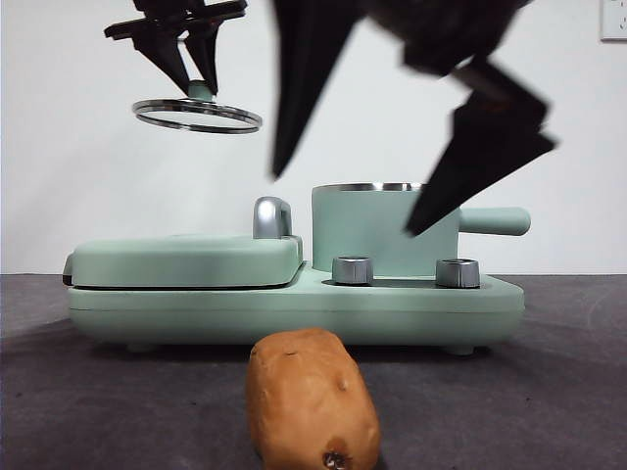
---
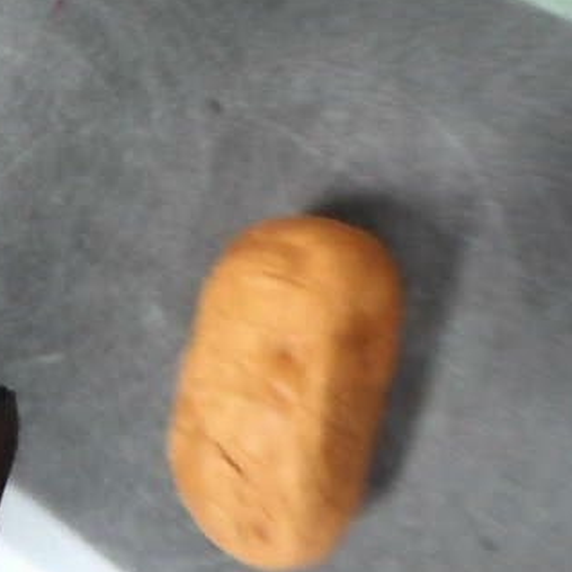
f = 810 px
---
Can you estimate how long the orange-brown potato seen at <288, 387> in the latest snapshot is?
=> Looks like 0.088 m.
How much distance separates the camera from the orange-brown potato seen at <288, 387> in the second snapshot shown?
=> Depth: 0.191 m.
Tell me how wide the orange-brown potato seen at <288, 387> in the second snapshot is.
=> My estimate is 0.055 m.
